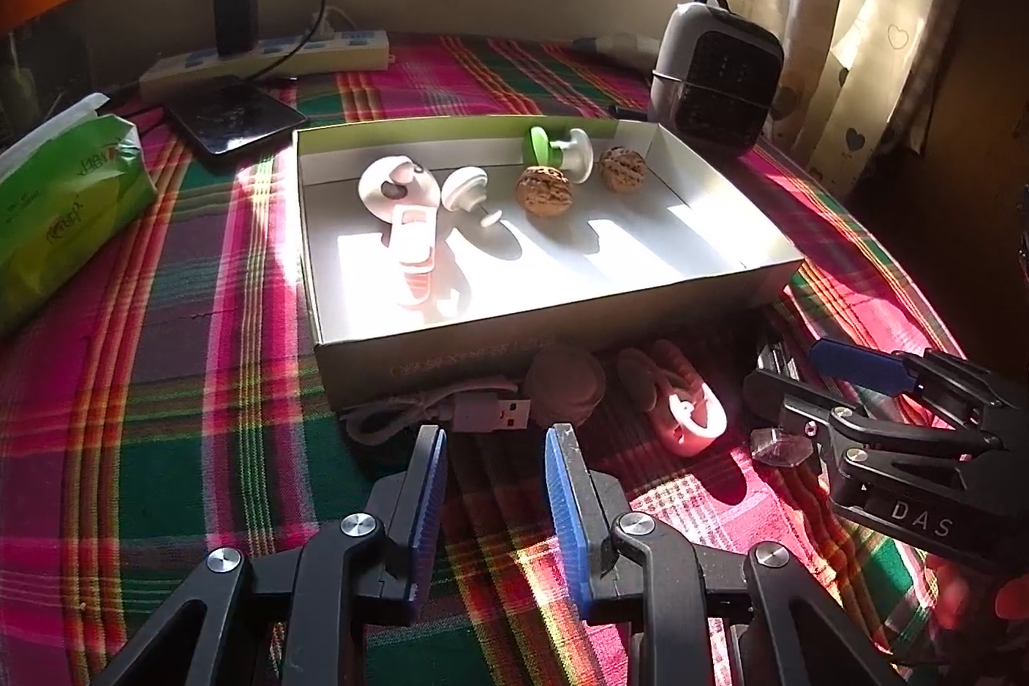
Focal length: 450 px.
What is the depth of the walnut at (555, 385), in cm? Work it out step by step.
True size ≈ 2.9 cm
Endpoints: (522, 385), (605, 385)
Size in the image = 605 − 522 = 83 px
Depth = focal length × true size / size in the image = 450 × 2.9 / 83 = 15.7 cm
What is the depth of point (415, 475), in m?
0.10
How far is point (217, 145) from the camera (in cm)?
23.2
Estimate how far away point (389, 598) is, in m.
0.06
